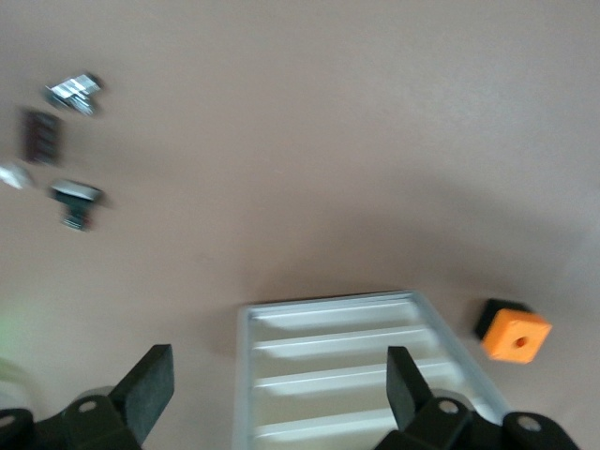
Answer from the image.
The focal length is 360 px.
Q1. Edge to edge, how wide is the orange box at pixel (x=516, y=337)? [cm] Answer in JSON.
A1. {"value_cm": 8.6}

